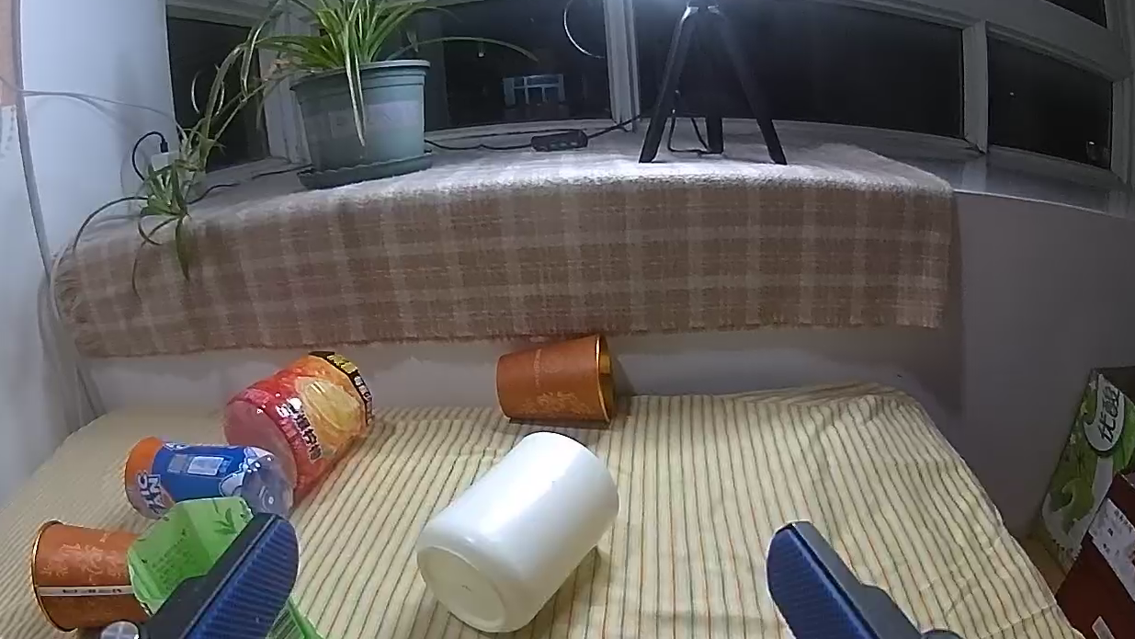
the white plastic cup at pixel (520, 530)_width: 70 mm
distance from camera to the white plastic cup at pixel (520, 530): 258 mm
